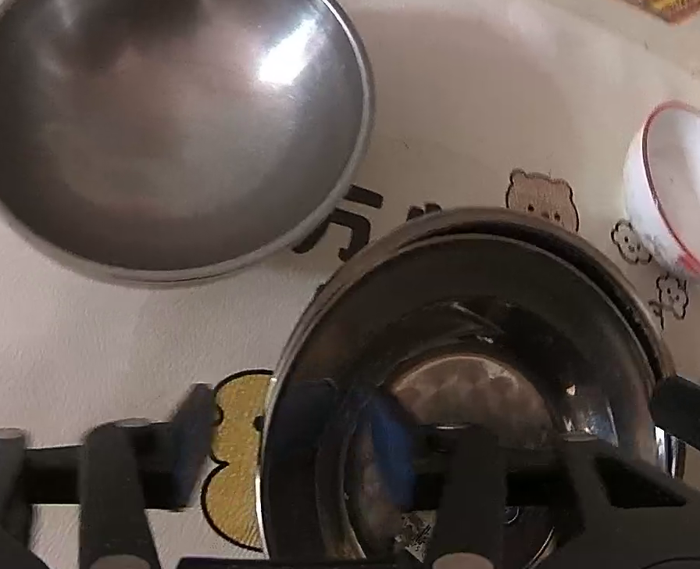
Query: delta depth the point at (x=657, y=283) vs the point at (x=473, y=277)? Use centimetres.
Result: 6.3
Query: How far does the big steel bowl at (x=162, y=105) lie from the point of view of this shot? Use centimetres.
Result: 17.4
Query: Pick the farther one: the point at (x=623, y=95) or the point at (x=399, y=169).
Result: point at (x=623, y=95)
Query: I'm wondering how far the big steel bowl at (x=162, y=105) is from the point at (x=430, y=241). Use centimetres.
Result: 9.6
